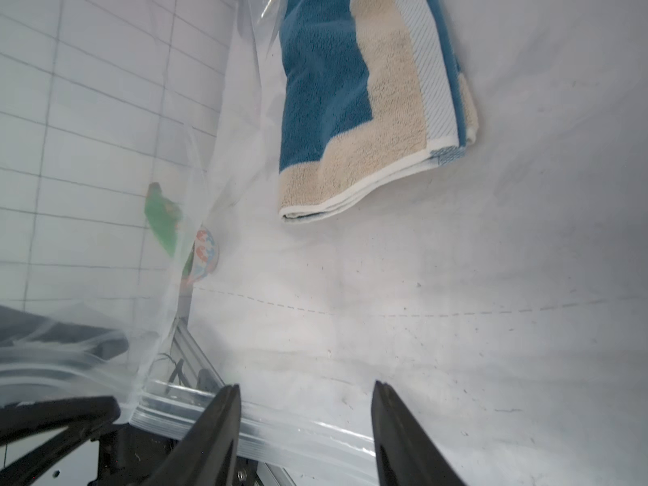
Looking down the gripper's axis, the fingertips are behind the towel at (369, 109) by 0.175m.
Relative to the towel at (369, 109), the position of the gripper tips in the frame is lower.
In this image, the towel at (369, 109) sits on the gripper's right.
